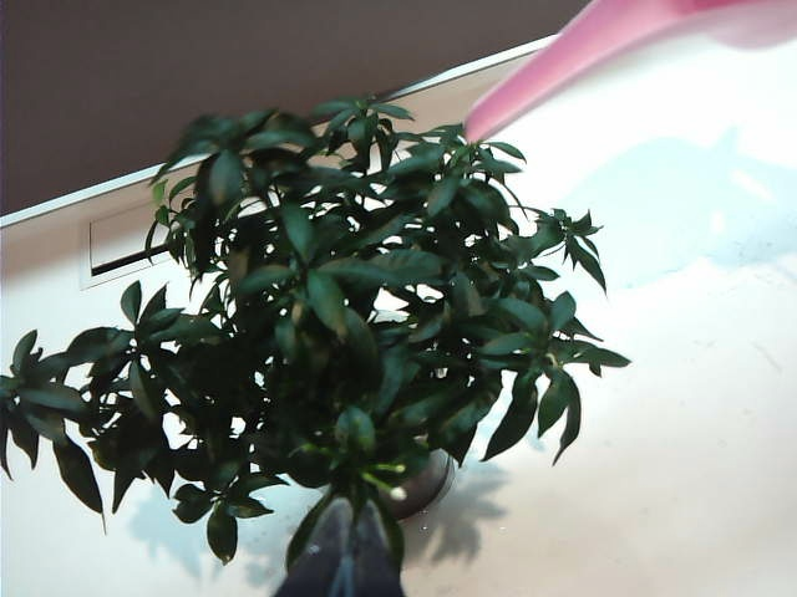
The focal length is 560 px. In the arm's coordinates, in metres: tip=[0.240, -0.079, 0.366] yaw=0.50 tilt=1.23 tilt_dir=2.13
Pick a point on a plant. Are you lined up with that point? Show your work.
Plant: pixel (336, 311)
Going straight down, the gripper lands: below the picture
Offset right in the picture ~ -0.017 m
Offset up in the picture ~ 0.070 m
Picture right, in the arm's axes = (cos(yaw), sin(yaw)) = (cos(0.50), sin(0.50)) = (0.878, 0.479)
Picture up, in the arm's axes = (-sin(yaw), cos(yaw)) = (-0.479, 0.878)
Move = offset right * picture right + offset up * picture up = -0.017 * (0.878, 0.479) + 0.070 * (-0.479, 0.878) = (-0.048, 0.053) m
Target = tip + move = (0.240, -0.079) + (-0.048, 0.053) = (0.192, -0.026) m
Distance to move = sqrt((-0.048)**2 + 0.053**2) = 0.072 m
Lined up (within 0.02 m)? 0.072 >= 0.02, so no
